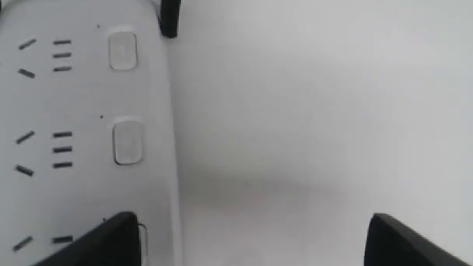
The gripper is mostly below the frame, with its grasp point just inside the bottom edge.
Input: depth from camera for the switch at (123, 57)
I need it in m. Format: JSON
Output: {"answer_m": 0.168}
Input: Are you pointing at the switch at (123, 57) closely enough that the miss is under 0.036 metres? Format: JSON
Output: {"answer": false}
